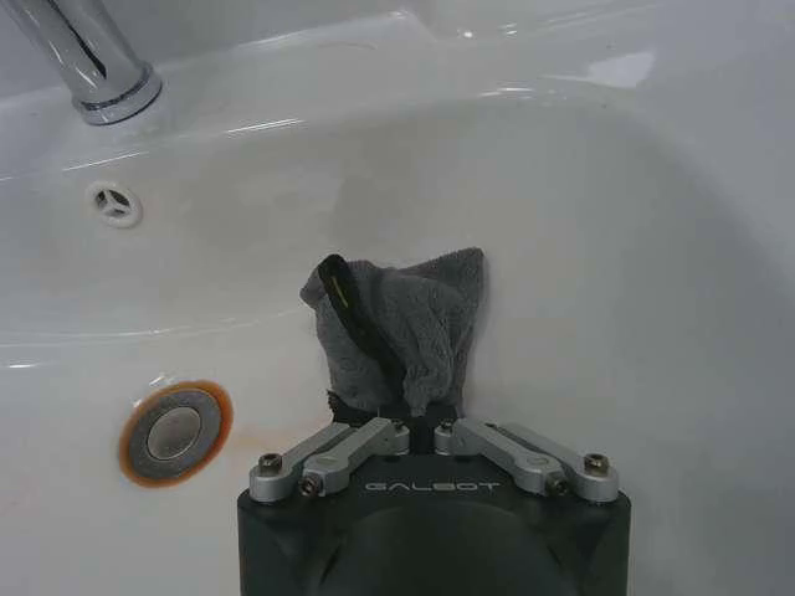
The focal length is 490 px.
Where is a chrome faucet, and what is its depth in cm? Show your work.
Pixel: (83, 57)
Edge pixels: (54, 68), (116, 23)
Span in pixels = sqrt((116 - 54)**2 + (68 - 23)**2) = 77 px
Actual span ~ 4.0 cm
Depth = focal length * actual span / span in pixels = 490 * 4.0 / 77 = 25.5 cm
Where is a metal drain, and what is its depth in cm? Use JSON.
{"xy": [172, 433], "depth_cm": 28.0}
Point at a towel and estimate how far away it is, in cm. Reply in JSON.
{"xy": [400, 330], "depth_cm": 21.3}
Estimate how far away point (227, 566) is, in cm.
23.1
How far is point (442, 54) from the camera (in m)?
0.245
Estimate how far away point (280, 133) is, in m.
0.235
